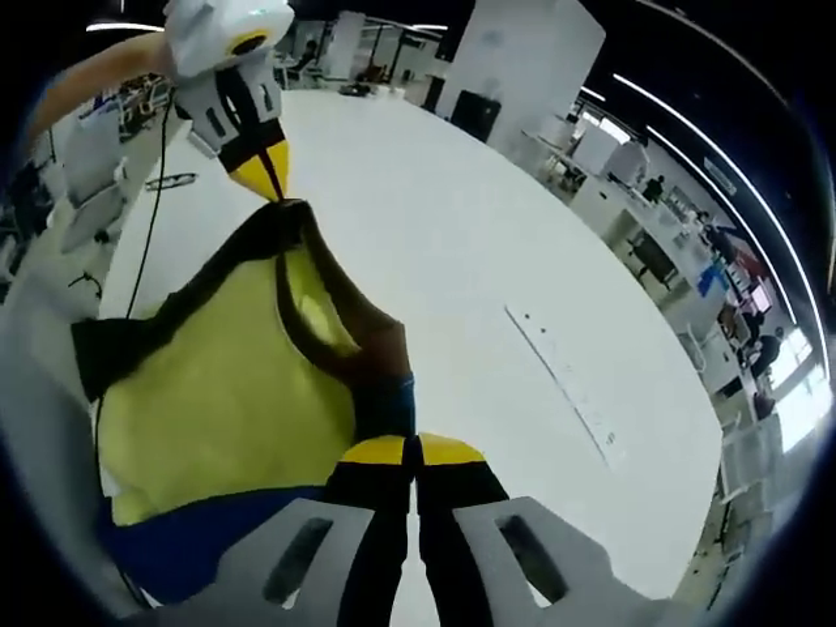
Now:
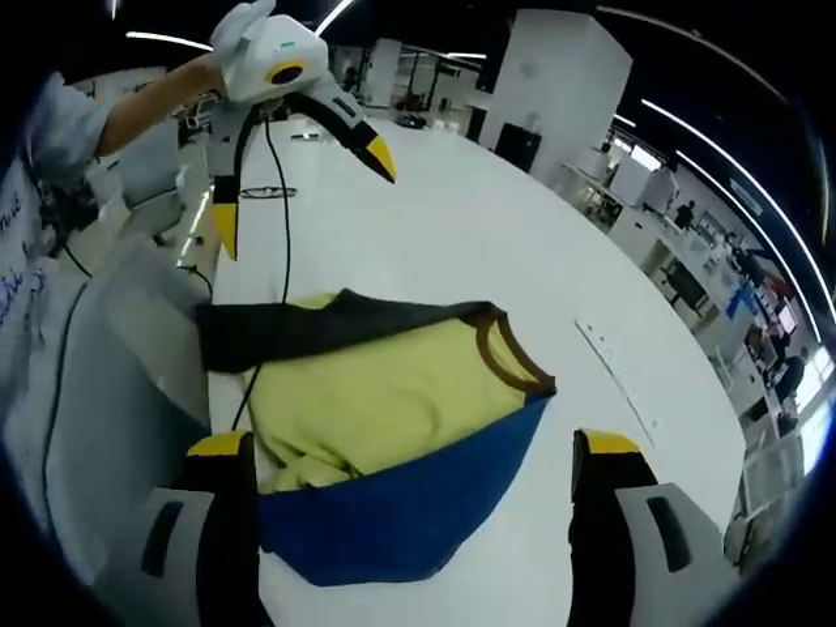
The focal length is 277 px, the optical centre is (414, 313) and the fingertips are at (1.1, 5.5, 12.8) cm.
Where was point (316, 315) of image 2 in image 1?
[156, 326]
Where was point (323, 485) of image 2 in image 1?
[124, 524]
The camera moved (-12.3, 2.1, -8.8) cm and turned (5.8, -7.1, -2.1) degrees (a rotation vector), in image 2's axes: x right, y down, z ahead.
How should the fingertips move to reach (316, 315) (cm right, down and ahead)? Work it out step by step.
Match in image 1: (156, 326)
Lens distortion: too large to triangulate
Depth: about 32.9 cm
Right of the camera: about -12.1 cm
Down from the camera: about 0.2 cm
Offset = (right, down, depth) - fingertips = (-12.1, 0.2, 32.9) - (1.1, 5.5, 12.8) = (-13.2, -5.3, 20.1) cm
Would the fingertips close on that exact spot? no
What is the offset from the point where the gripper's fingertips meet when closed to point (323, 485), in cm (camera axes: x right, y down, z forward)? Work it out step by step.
Match in image 1: (124, 524)
Lens distortion: too large to triangulate
Depth: about 17.6 cm
Right of the camera: about -7.0 cm
Down from the camera: about 13.3 cm
Offset = (right, down, depth) - fingertips = (-7.0, 13.3, 17.6) - (1.1, 5.5, 12.8) = (-8.1, 7.8, 4.8) cm
Would the fingertips close on that exact spot? no
